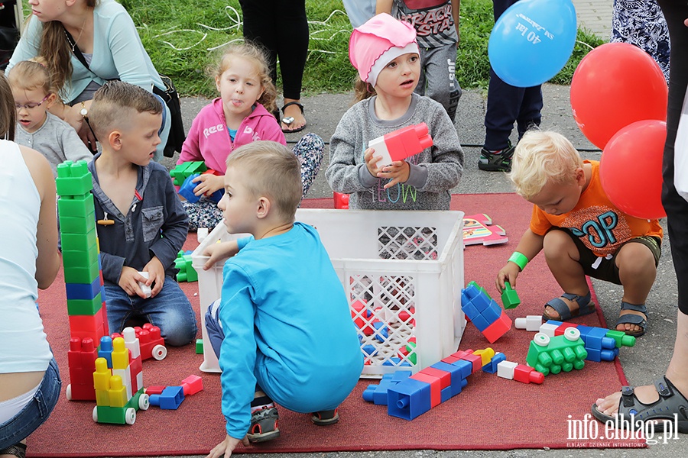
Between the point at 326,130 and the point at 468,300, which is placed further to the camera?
the point at 326,130

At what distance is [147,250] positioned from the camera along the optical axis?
315 cm

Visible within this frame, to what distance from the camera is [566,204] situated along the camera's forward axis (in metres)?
2.90

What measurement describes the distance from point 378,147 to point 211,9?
5.59m

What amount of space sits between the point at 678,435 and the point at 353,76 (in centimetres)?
477

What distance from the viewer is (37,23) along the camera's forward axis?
428cm

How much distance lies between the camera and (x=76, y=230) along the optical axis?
249 centimetres

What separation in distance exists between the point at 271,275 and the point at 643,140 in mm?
1167

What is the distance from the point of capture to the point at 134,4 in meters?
8.27

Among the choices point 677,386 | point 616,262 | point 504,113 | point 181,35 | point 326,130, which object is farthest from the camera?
point 181,35

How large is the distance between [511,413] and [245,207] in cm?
102

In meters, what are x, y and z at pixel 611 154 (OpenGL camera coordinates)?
(0.82, 0.23, -2.54)

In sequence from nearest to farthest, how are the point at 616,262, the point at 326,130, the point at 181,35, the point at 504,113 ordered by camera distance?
1. the point at 616,262
2. the point at 504,113
3. the point at 326,130
4. the point at 181,35

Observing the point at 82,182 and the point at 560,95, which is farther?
the point at 560,95

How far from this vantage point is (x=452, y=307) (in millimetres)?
2834

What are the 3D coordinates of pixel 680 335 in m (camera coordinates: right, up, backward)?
(0.94, -0.30, -2.30)

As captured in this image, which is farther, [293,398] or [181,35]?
[181,35]

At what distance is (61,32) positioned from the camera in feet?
13.9

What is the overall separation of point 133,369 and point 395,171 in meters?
1.13

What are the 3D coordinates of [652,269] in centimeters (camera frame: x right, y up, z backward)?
(110, -14, -293)

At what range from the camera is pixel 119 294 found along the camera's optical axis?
10.2ft

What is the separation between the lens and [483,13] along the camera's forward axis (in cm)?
754

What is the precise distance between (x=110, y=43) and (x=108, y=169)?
1.42 metres
